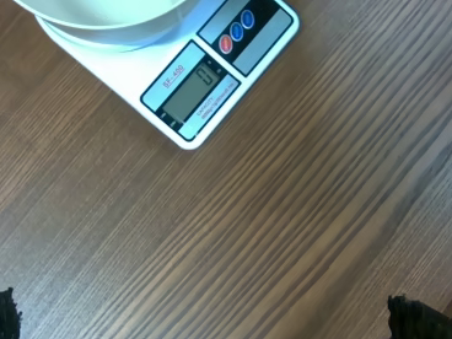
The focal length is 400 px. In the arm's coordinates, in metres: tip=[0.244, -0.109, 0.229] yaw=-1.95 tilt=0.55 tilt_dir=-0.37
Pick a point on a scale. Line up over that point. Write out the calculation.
Scale: at (182, 77)
Where the gripper would land: (212, 243)
Gap right in the image ≈ -0.026 m
Gap up in the image ≈ 0.135 m
Image right, in the arm's axes = (cos(yaw), sin(yaw)) = (cos(-1.95), sin(-1.95)) = (-0.370, -0.929)
Image up, in the arm's axes = (-sin(yaw), cos(yaw)) = (0.929, -0.370)
Move = gap right · image right + gap up · image up = -0.026 · (-0.370, -0.929) + 0.135 · (0.929, -0.370) = (0.135, -0.026) m
Target = tip + move = (0.244, -0.109) + (0.135, -0.026) = (0.379, -0.135) m
Length of the move = √(0.135² + (-0.026)²) = 0.137 m
Lined up before moving (within 0.02 m)? 0.137 ≥ 0.02, so no
